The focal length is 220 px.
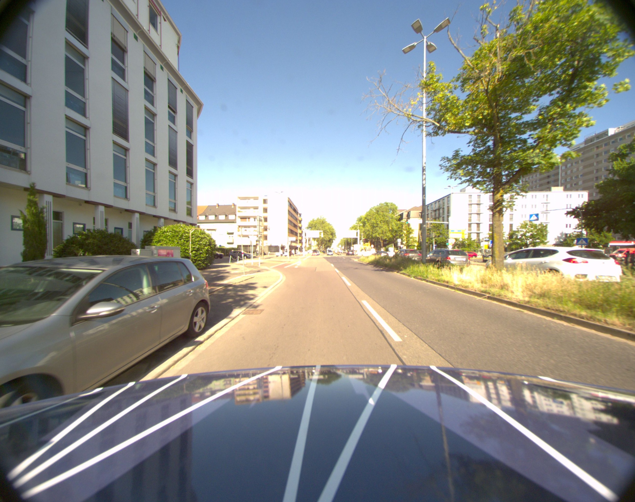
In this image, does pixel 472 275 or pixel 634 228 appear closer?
pixel 472 275

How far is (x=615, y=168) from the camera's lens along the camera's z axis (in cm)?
2733

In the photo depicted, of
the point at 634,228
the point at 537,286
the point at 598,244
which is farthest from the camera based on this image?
the point at 598,244

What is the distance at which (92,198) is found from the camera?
1169cm

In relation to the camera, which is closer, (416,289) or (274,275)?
(416,289)

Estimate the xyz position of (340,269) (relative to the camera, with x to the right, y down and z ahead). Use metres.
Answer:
(1.79, 1.33, 18.18)

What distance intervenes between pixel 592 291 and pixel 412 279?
696cm

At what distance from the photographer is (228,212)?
232 feet

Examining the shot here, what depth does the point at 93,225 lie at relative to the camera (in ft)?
39.5

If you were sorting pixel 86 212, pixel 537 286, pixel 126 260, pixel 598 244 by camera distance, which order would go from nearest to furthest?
pixel 537 286 → pixel 126 260 → pixel 86 212 → pixel 598 244

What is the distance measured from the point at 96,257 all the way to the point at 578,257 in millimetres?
17040

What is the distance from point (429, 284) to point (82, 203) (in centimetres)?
1838

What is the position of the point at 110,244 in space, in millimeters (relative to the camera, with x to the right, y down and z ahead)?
(-8431, -346, 9028)

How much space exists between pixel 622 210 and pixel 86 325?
152 ft

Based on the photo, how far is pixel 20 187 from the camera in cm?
896

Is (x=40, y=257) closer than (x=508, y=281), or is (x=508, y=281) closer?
(x=508, y=281)

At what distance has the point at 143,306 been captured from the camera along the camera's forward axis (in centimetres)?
289

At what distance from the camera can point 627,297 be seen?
13.8 ft

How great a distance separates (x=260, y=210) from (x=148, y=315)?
66330 mm

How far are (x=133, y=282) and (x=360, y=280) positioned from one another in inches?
404

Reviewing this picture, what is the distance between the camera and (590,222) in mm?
28760

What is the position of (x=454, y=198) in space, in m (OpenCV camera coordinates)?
(39.21, -15.85, 64.62)

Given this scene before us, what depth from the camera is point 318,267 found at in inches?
824
